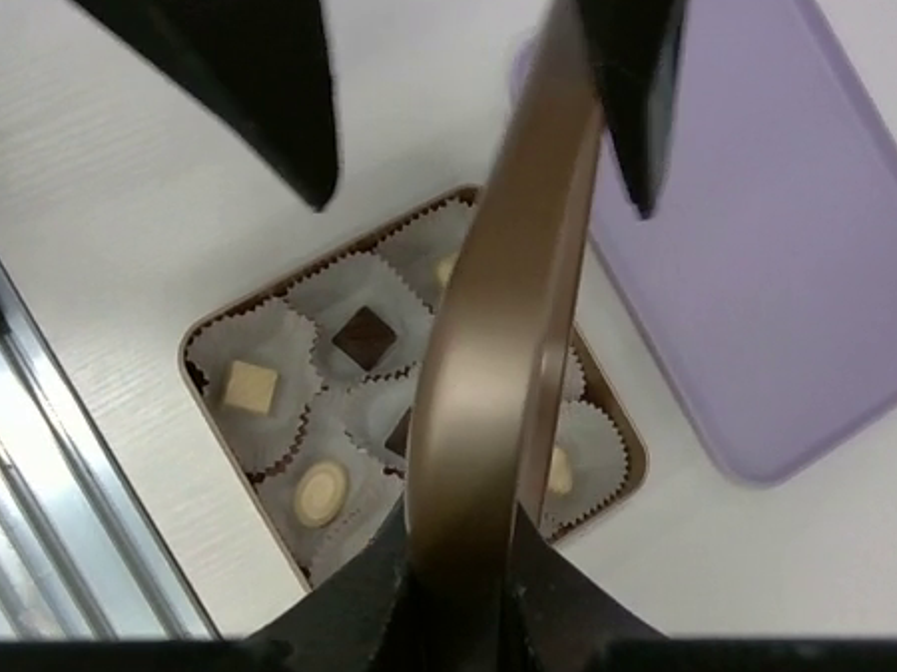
Can the hand, opened 0.06 m, get around the chocolate at 363,339?
A: No
B: Yes
-> B
Which has more distance from the camera: the chocolate at 363,339 or the smooth lilac tray?
A: the smooth lilac tray
B: the chocolate
-> A
